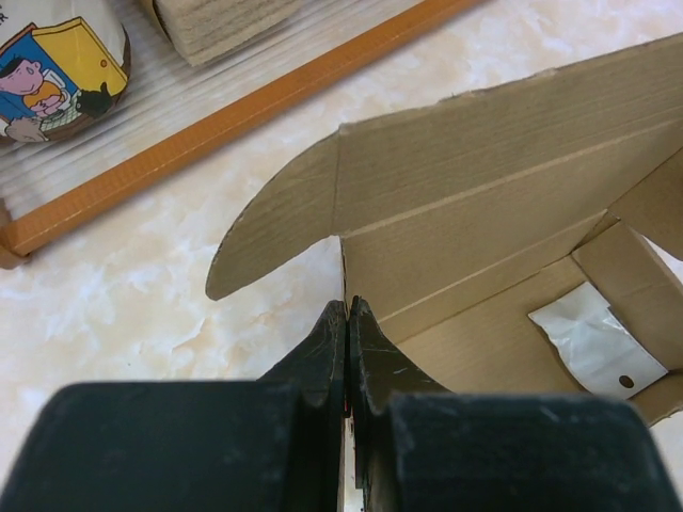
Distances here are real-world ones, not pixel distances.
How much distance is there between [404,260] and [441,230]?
0.02 m

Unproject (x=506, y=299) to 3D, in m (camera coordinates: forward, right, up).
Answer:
(0.267, 0.102, -0.027)

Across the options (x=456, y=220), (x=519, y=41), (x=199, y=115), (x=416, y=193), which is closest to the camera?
(x=416, y=193)

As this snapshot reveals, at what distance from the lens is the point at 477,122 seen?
10.5cm

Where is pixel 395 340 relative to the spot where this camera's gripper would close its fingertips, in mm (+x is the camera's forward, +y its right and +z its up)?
(100, 28, -31)

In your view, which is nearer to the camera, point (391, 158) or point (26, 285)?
point (391, 158)

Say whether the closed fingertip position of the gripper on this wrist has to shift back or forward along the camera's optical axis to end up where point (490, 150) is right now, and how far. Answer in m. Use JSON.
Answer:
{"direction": "back", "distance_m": 0.030}

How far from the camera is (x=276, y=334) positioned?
10.05 inches

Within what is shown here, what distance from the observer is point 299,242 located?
0.12 meters

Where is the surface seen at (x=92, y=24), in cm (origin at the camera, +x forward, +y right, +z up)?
(24.0, -14.9, 13.6)

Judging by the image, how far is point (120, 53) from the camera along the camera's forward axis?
26.7 cm

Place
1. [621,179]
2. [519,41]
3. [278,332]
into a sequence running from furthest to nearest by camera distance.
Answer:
[519,41]
[278,332]
[621,179]

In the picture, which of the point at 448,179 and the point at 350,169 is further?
the point at 448,179

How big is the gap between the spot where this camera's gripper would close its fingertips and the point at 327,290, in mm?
118

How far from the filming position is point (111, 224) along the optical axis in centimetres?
27.3

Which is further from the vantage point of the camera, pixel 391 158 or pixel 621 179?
pixel 621 179

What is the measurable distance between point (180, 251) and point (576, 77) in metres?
0.24

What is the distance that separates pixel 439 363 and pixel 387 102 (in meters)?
0.19

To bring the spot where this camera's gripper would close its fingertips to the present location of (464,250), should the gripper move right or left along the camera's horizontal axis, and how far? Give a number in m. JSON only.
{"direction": "right", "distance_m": 0.050}

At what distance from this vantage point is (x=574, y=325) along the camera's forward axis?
10.23 inches

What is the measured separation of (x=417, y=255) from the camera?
0.16m

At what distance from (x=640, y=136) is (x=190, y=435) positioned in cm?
18.4

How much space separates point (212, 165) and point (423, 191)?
0.21 metres

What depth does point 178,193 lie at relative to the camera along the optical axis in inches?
11.13

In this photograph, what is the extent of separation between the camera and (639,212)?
20.9 centimetres

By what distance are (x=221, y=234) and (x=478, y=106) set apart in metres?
0.21

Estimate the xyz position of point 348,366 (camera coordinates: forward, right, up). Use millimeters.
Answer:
(91, 0, -24)
